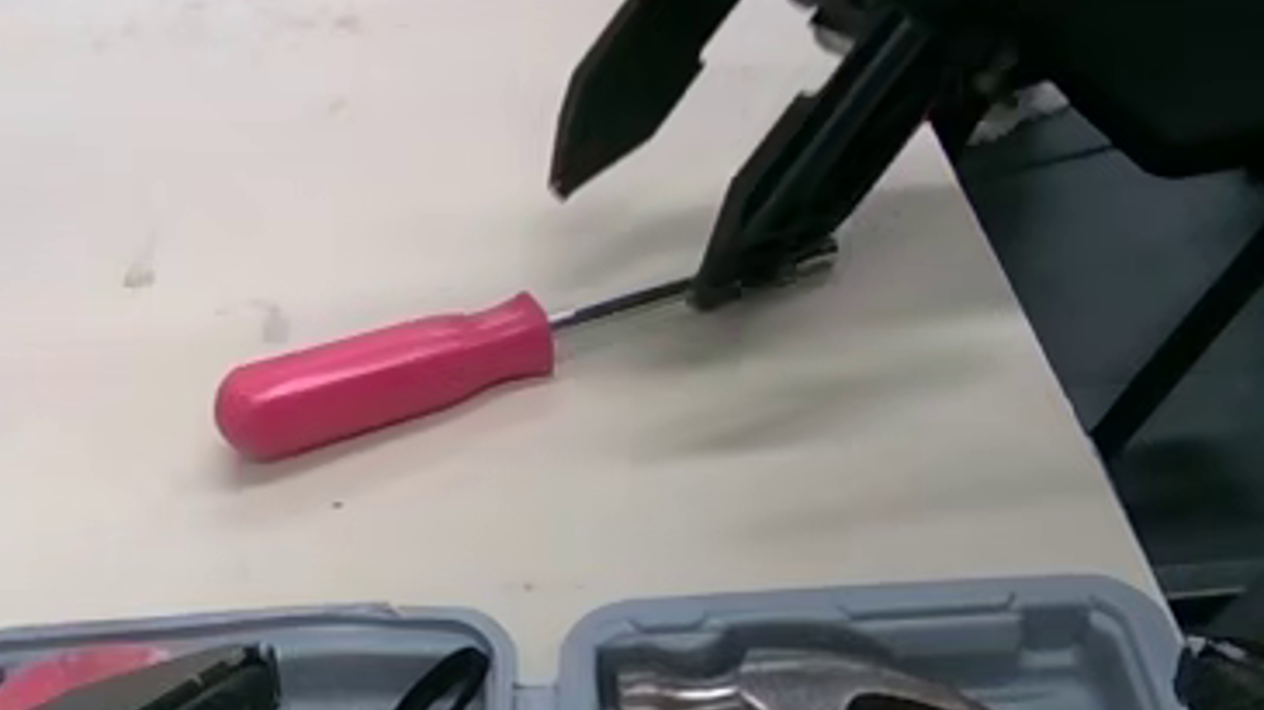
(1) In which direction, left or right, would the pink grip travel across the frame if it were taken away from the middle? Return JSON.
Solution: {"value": "left"}
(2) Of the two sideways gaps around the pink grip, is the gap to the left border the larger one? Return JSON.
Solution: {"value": "no"}
